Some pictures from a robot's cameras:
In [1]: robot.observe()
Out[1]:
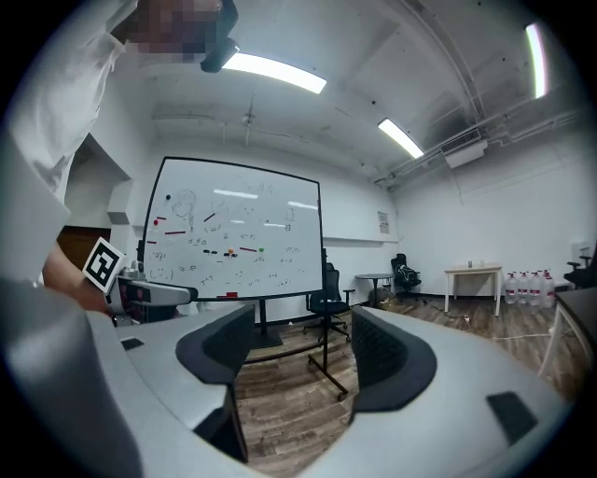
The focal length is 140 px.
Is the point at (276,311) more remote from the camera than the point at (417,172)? no
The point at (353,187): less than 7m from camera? yes
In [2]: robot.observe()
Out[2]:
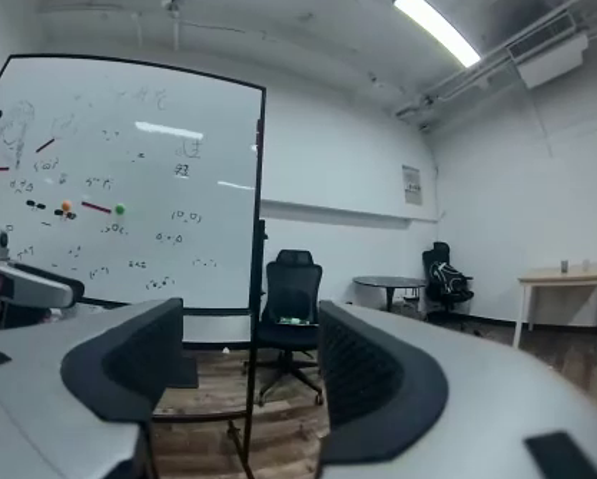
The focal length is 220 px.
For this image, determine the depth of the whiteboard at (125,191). 0.55m
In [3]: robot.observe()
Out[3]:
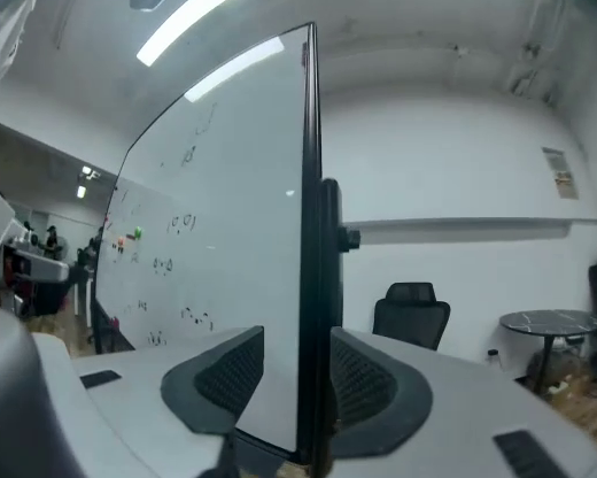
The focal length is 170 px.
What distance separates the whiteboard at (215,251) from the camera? 0.22m
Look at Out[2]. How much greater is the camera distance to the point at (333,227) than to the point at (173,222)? 1.87m
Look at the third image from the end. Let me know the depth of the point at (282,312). 2.20m
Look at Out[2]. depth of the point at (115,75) 0.48m
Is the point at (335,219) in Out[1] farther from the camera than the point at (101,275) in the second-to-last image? yes
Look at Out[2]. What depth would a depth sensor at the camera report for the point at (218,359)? 1.83m
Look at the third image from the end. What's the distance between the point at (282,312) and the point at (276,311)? 0.12m
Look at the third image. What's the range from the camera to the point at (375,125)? 1.44m
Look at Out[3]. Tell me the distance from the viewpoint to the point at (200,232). 0.25m
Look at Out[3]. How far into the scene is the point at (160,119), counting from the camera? 0.54m
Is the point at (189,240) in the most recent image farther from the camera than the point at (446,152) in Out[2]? no
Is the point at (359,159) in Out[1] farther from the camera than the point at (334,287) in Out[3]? yes
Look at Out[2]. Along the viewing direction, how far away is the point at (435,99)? 2.46m
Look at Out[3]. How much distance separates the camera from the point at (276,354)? 0.16m
